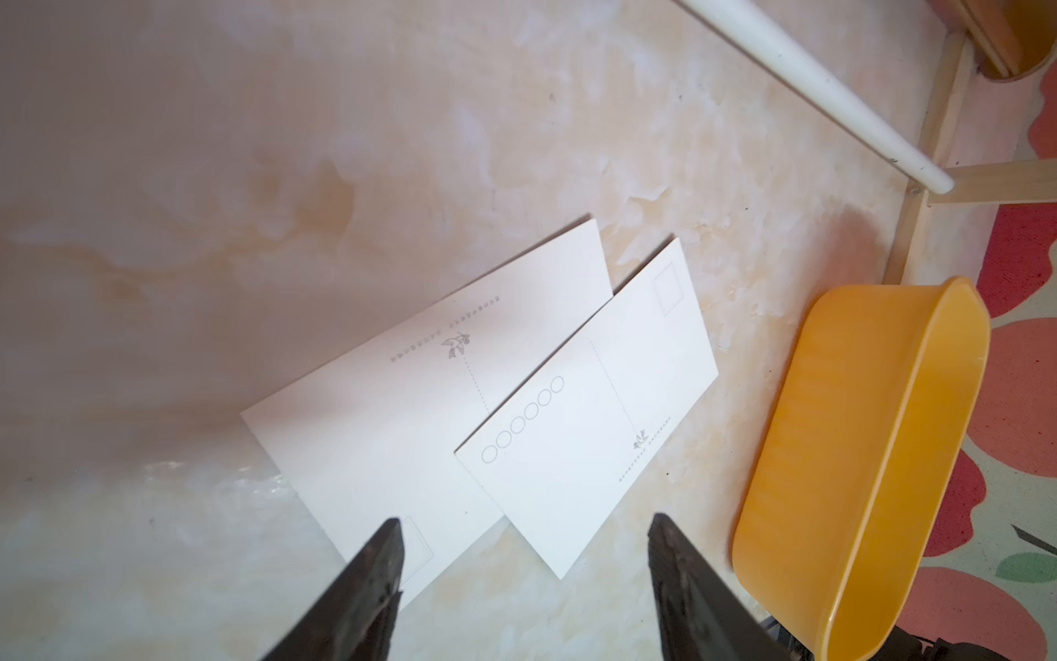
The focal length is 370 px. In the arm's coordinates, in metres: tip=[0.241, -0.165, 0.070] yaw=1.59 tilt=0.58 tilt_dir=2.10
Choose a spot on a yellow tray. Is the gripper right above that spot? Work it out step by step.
Yellow tray: at (889, 356)
Spot straight below the gripper: (448, 434)
Offset right in the picture ≈ 0.243 m
Offset up in the picture ≈ 0.007 m
Picture right, in the arm's axes = (cos(yaw), sin(yaw)) = (cos(1.59), sin(1.59)) = (-0.019, 1.000)
Picture up, in the arm's axes = (-sin(yaw), cos(yaw)) = (-1.000, -0.019)
Move = offset right × picture right + offset up × picture up = 0.243 × (-0.019, 1.000) + 0.007 × (-1.000, -0.019) = (-0.012, 0.243) m
Goal = tip + move = (0.241, -0.165) + (-0.012, 0.243) = (0.229, 0.078) m
Distance to move = √((-0.012)² + 0.243²) = 0.243 m
Lined up (within 0.02 m)? 0.243 ≥ 0.02, so no
